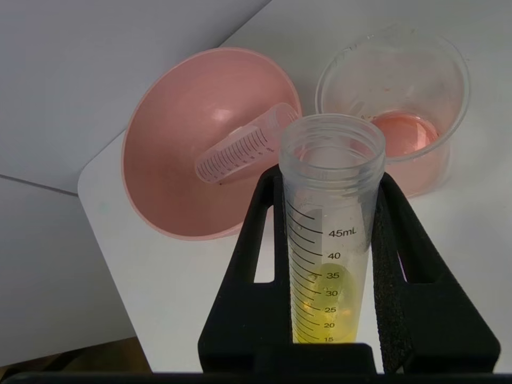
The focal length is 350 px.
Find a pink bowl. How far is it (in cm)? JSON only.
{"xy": [228, 83], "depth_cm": 29.5}
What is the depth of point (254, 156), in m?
0.267
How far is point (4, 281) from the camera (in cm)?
44.2
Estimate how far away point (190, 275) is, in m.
0.320
